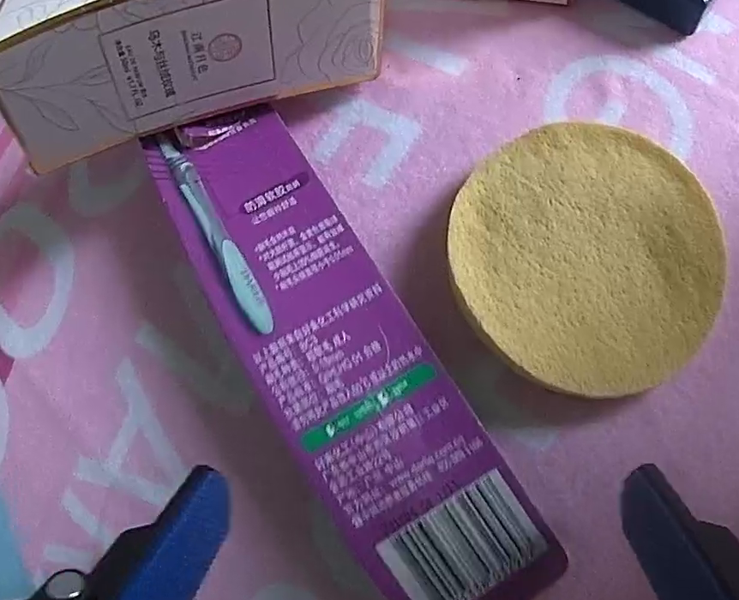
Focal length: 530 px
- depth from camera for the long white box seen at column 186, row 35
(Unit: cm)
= 12.0
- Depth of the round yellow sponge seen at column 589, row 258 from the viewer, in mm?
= 123
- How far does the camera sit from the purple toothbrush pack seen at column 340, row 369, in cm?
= 12.6
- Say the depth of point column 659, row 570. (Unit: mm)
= 79
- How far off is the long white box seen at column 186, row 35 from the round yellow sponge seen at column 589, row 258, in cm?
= 11.8
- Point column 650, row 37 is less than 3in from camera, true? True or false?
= false
